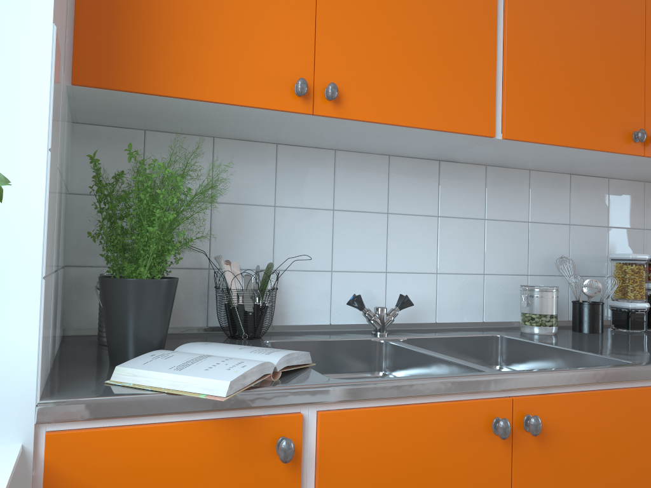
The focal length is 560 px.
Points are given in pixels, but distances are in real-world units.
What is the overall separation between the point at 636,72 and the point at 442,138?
675mm

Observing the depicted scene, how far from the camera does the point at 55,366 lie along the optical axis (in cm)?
105

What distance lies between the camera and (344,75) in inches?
52.7

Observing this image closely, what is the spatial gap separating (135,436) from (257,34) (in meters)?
0.87

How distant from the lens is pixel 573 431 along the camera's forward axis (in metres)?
1.16

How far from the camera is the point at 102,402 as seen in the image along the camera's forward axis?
2.75ft

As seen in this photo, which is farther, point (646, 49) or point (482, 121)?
point (646, 49)

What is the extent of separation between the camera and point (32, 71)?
2.68 feet

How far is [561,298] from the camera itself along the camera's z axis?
2.02 metres

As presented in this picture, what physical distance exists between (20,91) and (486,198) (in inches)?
59.3

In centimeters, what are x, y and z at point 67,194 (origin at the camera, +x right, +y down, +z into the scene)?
(-58, -10, 135)

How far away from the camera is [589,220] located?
2.08 meters

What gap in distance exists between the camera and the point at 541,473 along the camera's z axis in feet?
3.71

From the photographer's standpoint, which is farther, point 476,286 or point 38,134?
point 476,286

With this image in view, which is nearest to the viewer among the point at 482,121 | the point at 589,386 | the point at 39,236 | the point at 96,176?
the point at 39,236

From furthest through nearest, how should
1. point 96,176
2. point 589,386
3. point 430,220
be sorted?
1. point 430,220
2. point 589,386
3. point 96,176

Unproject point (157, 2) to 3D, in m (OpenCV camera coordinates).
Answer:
(-0.32, -0.50, 1.19)

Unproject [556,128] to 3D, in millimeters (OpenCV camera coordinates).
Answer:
(690, -304, 1567)

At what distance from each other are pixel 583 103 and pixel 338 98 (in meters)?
0.76

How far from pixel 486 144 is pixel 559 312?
79 centimetres

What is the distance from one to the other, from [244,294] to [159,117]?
513 mm

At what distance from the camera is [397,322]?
1.78m
